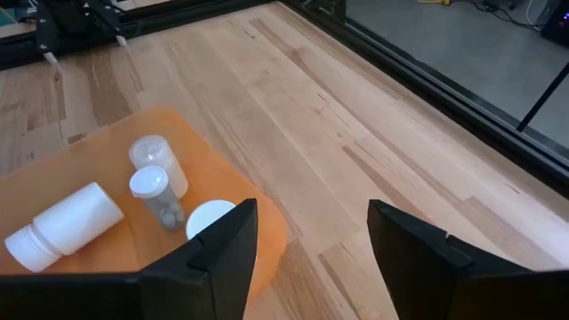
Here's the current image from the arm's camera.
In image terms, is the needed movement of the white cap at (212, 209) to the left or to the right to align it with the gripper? right
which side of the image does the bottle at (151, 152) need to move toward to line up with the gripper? right
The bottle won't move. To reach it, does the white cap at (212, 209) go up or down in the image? up
